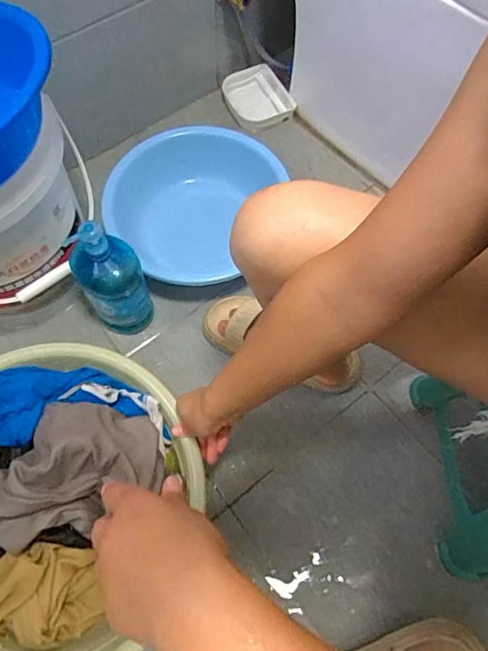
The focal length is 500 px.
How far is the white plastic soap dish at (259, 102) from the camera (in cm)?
111.4
